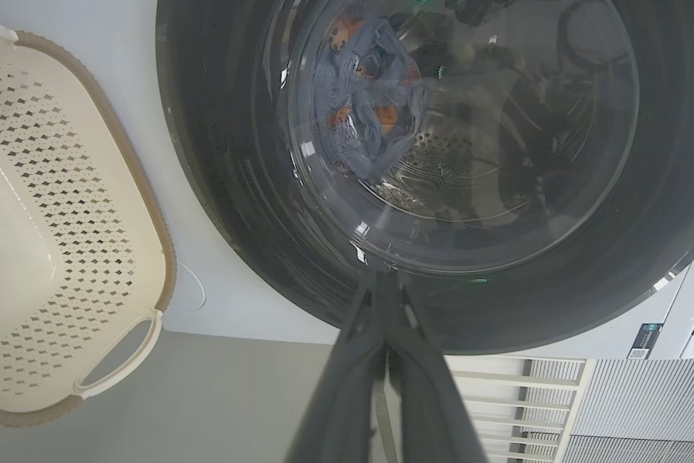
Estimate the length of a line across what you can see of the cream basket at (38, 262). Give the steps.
True size ≈ 30.4 cm
Opposite edges: (38, 36), (38, 423)
Size in pixels = 423 − 36 = 387 px
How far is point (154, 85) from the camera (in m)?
0.334
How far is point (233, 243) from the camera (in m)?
0.373
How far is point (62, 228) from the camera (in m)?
0.402
